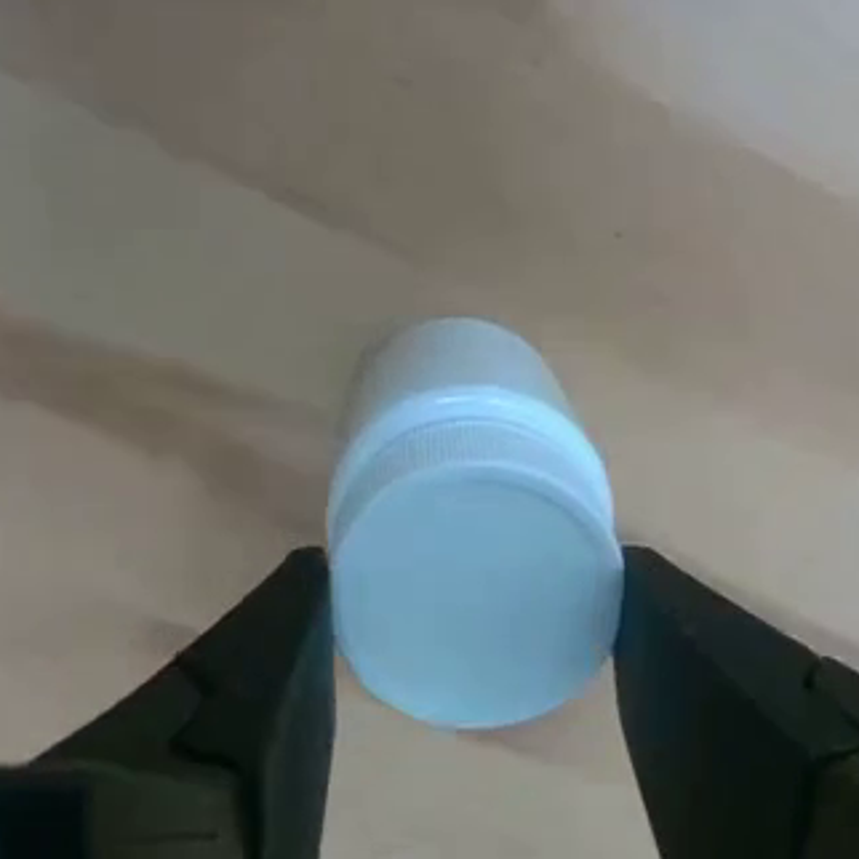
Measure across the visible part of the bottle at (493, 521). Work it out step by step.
Actual size: about 3.3 cm
Opposite edges: (330, 532), (612, 514)
Apparent size = sqrt((612 - 330)^2 + (532 - 514)^2) = 283 px
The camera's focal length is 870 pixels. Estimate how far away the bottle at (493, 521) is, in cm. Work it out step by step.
Depth = focal length * actual size / apparent size = 870 * 3.3 / 283 = 10.1 cm
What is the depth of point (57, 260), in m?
0.16
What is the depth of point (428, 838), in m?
0.20
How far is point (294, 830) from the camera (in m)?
0.08
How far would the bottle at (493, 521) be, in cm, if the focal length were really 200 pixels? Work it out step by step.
Depth = focal length * actual size / apparent size = 200 * 3.3 / 283 = 2.3 cm
